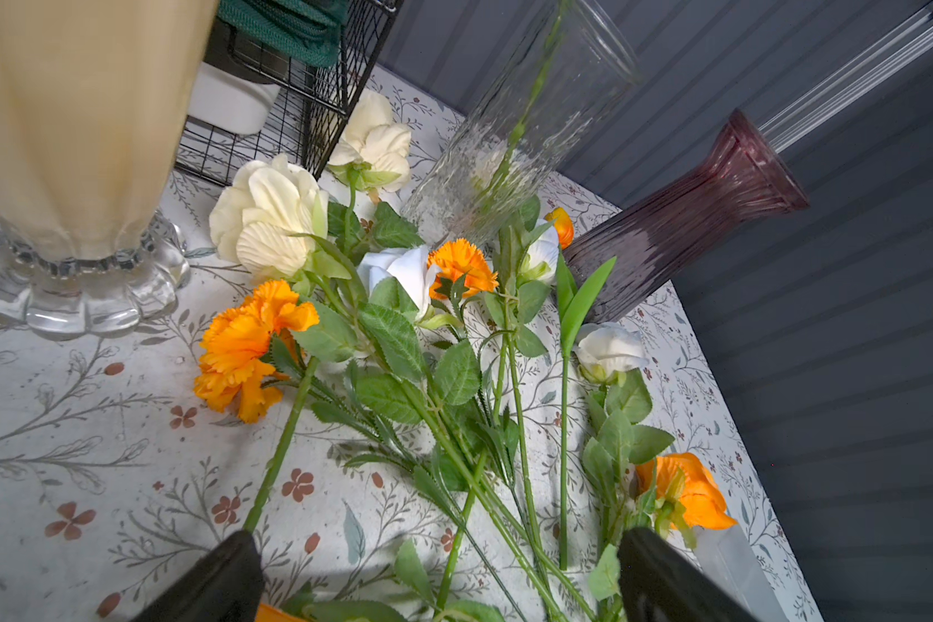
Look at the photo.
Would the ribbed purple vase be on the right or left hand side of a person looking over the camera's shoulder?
right
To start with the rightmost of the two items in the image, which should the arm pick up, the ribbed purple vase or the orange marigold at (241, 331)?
the ribbed purple vase
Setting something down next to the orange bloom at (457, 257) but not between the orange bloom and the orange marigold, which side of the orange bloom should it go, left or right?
right
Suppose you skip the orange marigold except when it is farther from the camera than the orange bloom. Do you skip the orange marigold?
yes
